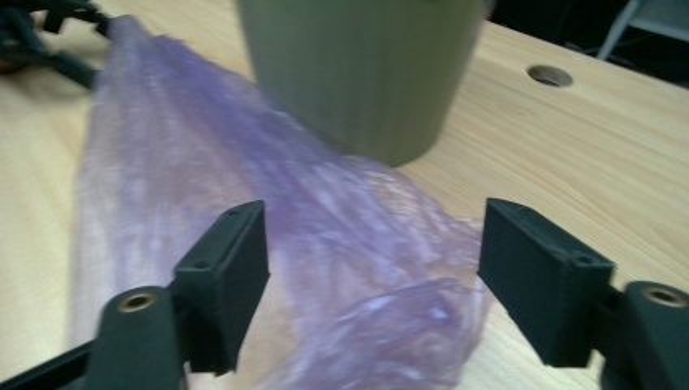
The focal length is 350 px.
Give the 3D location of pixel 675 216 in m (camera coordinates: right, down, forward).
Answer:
(0.243, 0.016, 0.258)

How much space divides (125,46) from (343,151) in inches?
11.23

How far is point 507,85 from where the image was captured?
1.249 ft

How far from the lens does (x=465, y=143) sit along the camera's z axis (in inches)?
12.14

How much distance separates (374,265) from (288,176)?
9.1 centimetres

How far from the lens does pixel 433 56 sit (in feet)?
0.705

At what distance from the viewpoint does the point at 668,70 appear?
1646mm

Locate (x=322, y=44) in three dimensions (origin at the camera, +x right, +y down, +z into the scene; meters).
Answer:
(-0.012, -0.087, 0.204)

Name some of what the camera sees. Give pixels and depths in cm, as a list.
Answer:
- bag [202, 163]: 26.7 cm
- bucket [358, 73]: 21.5 cm

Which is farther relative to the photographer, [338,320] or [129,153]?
[129,153]

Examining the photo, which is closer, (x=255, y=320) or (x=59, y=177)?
(x=255, y=320)

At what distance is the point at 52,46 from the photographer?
0.412m

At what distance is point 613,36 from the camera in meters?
1.546

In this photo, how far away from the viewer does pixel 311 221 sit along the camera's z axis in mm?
232

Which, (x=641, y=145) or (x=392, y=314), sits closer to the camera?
(x=392, y=314)

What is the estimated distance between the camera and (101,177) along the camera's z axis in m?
0.268

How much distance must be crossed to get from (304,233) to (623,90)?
38.9 cm

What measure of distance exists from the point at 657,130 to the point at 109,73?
20.96 inches
